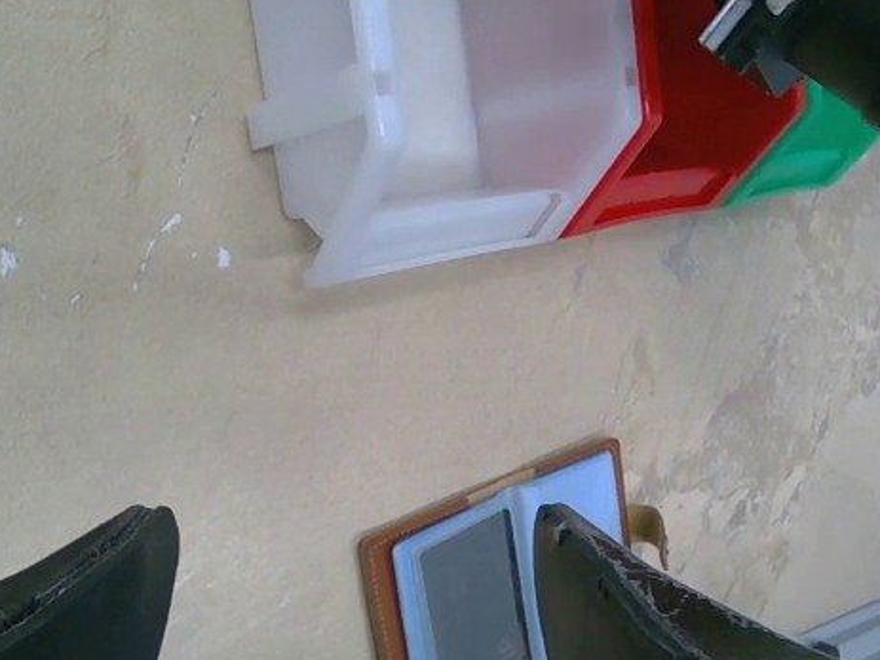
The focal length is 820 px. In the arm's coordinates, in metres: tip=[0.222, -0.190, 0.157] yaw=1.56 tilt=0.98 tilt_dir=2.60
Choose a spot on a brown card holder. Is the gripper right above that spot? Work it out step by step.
Brown card holder: pixel (379, 543)
Going straight down, the gripper lands at: (96, 449)
Gap right in the picture: about 0.110 m
Gap up in the picture: about -0.044 m
Picture right, in the arm's axes = (cos(yaw), sin(yaw)) = (cos(1.56), sin(1.56)) = (0.011, 1.000)
Picture up, in the arm's axes = (-sin(yaw), cos(yaw)) = (-1.000, 0.011)
Move = gap right * picture right + gap up * picture up = 0.110 * (0.011, 1.000) + (-0.044) * (-1.000, 0.011) = (0.045, 0.110) m
Goal = tip + move = (0.222, -0.190) + (0.045, 0.110) = (0.267, -0.080) m
Distance to move = sqrt(0.045^2 + 0.110^2) = 0.119 m
Lined up (within 0.02 m)? 0.119 >= 0.02, so no
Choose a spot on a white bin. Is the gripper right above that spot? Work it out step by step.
White bin: pixel (445, 118)
Going straight down, the gripper lands at: (96, 449)
Gap right in the picture: about 0.142 m
Gap up in the picture: about 0.130 m
Picture right, in the arm's axes = (cos(yaw), sin(yaw)) = (cos(1.56), sin(1.56)) = (0.011, 1.000)
Picture up, in the arm's axes = (-sin(yaw), cos(yaw)) = (-1.000, 0.011)
Move = gap right * picture right + gap up * picture up = 0.142 * (0.011, 1.000) + 0.130 * (-1.000, 0.011) = (-0.128, 0.143) m
Goal = tip + move = (0.222, -0.190) + (-0.128, 0.143) = (0.094, -0.047) m
Distance to move = sqrt((-0.128)^2 + 0.143^2) = 0.192 m
Lined up (within 0.02 m)? 0.192 >= 0.02, so no
